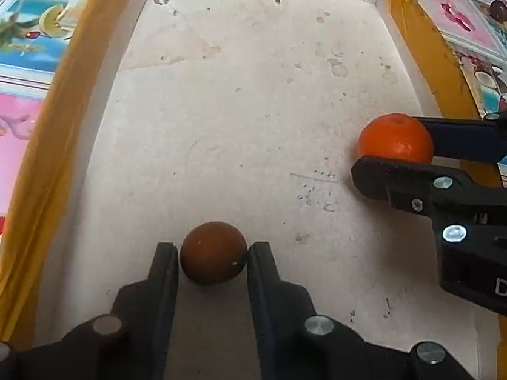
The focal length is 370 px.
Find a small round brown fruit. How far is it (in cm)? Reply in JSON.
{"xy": [214, 253], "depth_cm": 11.4}
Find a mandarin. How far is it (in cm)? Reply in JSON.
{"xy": [396, 137], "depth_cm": 14.3}
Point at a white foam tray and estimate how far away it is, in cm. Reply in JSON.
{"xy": [247, 80], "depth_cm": 19.6}
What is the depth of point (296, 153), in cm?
17.1
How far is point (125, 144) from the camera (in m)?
0.163
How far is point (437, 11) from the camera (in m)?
0.289
